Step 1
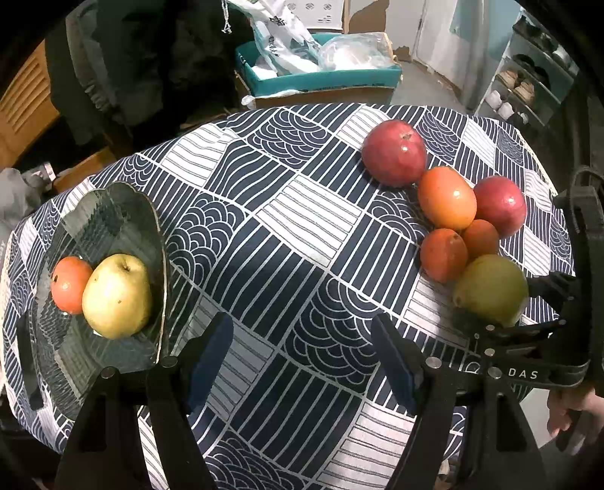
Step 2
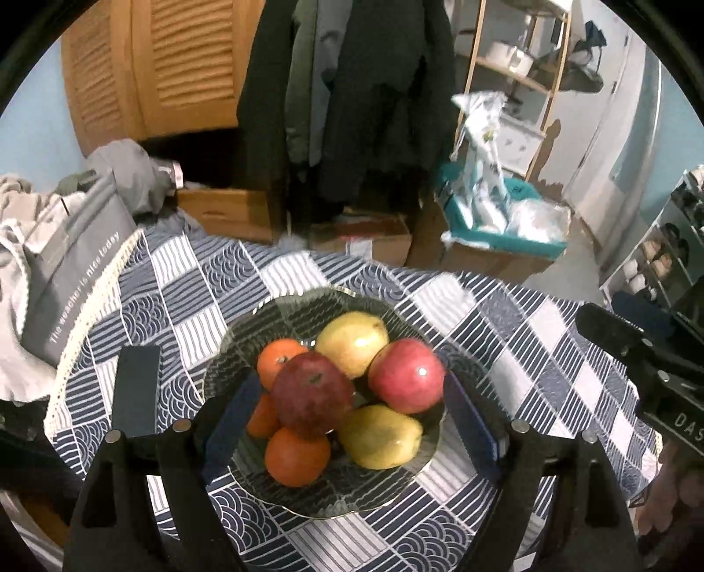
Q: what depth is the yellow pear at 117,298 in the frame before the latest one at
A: ~4.8 in.
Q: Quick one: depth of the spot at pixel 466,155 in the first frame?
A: ~10.0 in.
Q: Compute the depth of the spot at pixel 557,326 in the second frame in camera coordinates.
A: ~14.1 in.
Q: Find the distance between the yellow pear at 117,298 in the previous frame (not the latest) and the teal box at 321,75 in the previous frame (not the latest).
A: ~18.6 in.
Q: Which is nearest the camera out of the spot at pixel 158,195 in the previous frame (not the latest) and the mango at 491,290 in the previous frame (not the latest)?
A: The mango at 491,290 in the previous frame (not the latest).
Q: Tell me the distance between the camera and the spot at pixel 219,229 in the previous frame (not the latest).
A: ~7.1 in.
